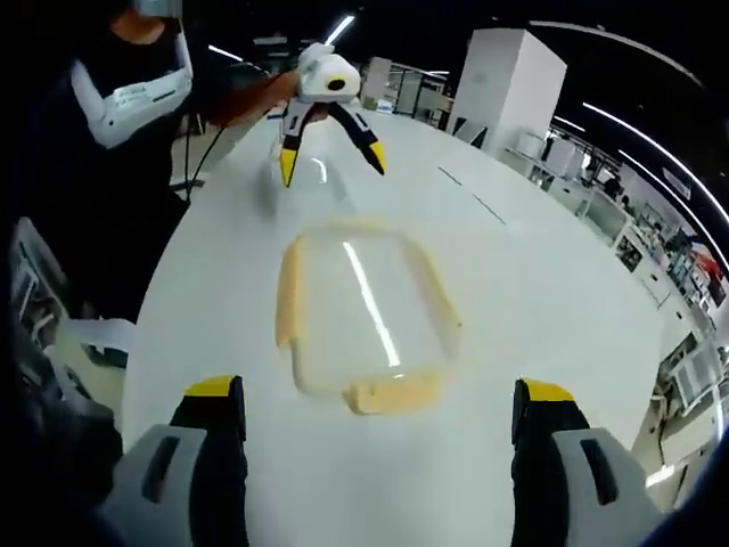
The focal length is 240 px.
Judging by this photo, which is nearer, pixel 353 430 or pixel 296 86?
pixel 353 430

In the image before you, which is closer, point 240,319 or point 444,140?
point 240,319

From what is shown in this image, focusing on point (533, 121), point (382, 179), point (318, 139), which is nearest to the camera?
point (382, 179)

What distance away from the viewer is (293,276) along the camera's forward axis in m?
0.22

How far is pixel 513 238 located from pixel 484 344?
0.27 m

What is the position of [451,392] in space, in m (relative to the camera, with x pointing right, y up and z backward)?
(0.061, -0.094, -0.174)

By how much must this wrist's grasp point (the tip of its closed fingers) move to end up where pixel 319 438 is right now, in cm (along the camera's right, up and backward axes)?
(-5.1, -5.4, -0.6)

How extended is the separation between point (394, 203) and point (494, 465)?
38.5 centimetres

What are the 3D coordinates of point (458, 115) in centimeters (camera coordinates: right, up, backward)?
(122.3, 244.4, -289.0)

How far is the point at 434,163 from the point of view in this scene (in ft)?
2.15

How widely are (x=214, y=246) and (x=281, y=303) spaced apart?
13.5 centimetres

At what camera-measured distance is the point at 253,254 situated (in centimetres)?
24.8

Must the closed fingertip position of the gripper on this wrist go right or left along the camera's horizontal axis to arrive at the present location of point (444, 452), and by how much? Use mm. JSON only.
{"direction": "right", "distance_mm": 38}

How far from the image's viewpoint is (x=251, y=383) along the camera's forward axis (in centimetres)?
15.0

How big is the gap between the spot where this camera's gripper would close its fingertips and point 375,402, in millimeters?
51

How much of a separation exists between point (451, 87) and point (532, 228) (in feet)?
13.07

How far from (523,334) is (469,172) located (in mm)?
604

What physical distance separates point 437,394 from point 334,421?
0.08 meters

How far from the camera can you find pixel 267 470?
0.351 feet

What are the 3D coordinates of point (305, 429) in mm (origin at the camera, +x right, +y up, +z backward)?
(-49, -105, -136)

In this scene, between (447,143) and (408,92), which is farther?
(408,92)

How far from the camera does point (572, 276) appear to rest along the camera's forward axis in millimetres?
351

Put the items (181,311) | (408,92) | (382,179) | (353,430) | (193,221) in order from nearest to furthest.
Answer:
(353,430) < (181,311) < (193,221) < (382,179) < (408,92)

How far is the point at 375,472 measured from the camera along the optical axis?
0.12 meters

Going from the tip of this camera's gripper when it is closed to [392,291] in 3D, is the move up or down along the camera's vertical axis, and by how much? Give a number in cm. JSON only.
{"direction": "up", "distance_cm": 4.1}

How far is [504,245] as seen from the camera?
0.37m

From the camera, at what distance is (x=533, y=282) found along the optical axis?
0.31m
